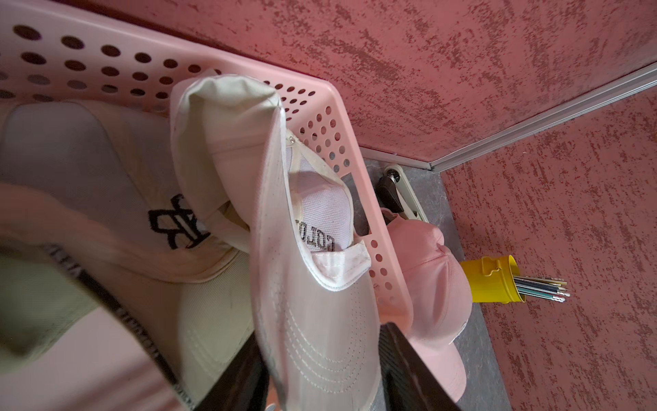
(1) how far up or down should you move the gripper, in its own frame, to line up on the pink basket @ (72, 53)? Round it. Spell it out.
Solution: Four inches up
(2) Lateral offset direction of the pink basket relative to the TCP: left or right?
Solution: Left
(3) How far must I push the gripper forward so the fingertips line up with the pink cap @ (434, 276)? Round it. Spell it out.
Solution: Six inches
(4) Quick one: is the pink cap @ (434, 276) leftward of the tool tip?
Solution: No
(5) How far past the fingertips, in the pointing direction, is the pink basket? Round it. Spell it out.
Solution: Three inches
